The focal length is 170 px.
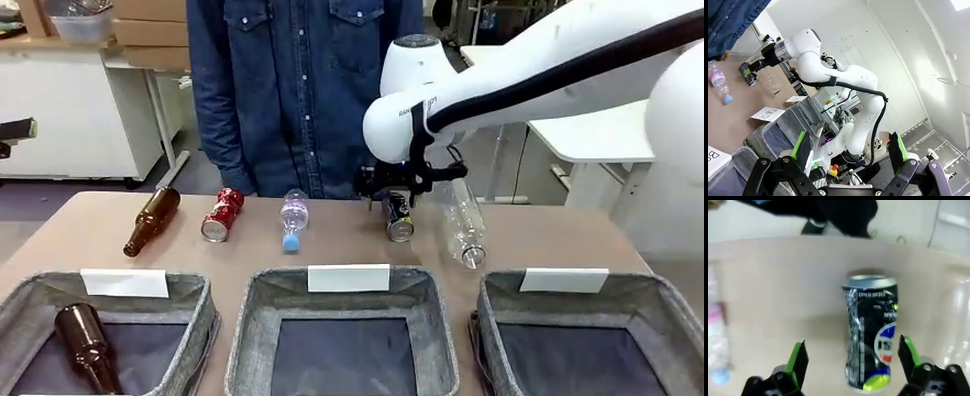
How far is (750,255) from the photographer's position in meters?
0.147

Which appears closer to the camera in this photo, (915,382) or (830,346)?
(915,382)

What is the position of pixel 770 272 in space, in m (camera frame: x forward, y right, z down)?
(0.150, -0.064, -0.024)

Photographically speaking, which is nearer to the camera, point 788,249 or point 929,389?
point 929,389

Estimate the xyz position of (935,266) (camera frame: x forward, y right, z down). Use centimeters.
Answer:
(14.4, 9.2, -3.2)

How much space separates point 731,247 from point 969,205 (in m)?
1.203

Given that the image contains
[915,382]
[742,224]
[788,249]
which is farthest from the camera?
[742,224]

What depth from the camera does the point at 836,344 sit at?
0.162m

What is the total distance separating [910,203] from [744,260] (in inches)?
36.09

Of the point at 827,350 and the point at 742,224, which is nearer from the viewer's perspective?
the point at 827,350

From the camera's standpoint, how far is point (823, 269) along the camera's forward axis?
14.7cm

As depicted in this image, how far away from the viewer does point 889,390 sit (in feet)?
0.576

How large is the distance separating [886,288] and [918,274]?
46 mm

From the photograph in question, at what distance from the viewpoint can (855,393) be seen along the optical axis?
0.576 ft

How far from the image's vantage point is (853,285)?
130 mm

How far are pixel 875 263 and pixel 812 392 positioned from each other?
15.7 cm

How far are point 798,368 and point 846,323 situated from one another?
0.064 meters

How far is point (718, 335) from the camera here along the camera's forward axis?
0.168 meters

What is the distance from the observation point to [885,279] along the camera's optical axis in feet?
0.414

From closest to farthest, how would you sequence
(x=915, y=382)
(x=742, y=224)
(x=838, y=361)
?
(x=915, y=382) → (x=838, y=361) → (x=742, y=224)

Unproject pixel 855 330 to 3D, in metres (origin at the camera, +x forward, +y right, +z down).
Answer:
(0.137, 0.013, 0.027)

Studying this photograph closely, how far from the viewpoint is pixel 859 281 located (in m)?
0.129

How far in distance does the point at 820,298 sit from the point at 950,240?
3.154ft
